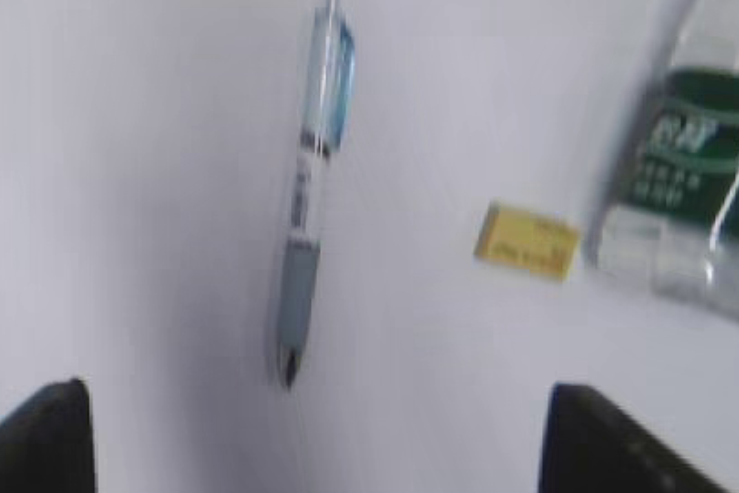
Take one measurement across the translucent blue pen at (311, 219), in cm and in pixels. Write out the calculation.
True span ≈ 13.6 cm
Endpoints: (289, 386), (340, 6)
Span in pixels = √((340 − 289)² + (386 − 6)²) = 383 px
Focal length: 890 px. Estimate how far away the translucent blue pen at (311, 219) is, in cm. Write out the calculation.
Distance = focal length × true span ÷ span in pixels = 890 × 13.6 ÷ 383 = 31.6 cm
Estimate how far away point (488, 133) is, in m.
0.328
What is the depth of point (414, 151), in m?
0.324
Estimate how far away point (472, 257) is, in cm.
33.3
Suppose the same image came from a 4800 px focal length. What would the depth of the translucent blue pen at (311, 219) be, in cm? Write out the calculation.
Distance = focal length × true span ÷ span in pixels = 4800 × 13.6 ÷ 383 = 170.4 cm
